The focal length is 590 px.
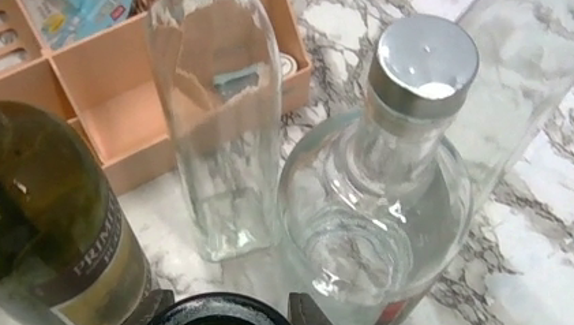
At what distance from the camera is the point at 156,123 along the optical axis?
0.43 metres

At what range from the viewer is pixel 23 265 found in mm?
206

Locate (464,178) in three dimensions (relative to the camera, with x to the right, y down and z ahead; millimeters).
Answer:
(77, 7, 263)

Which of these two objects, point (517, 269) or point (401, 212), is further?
point (517, 269)

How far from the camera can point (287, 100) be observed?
448 mm

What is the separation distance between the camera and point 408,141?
0.21m

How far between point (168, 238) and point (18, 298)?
0.19 metres

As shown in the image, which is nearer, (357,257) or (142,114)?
(357,257)

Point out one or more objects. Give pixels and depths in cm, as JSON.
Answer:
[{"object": "silver cap", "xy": [421, 59], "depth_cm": 19.2}]

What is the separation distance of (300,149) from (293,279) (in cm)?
7.3

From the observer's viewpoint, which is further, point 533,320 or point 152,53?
point 533,320

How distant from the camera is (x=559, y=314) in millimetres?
390

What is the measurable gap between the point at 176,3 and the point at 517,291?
29.9cm

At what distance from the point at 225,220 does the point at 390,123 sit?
167 millimetres

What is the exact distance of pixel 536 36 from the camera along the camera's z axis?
9.35 inches

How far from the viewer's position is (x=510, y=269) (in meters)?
0.41

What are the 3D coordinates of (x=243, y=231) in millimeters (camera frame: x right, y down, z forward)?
(-28, 43, 367)

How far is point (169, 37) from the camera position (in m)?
0.23
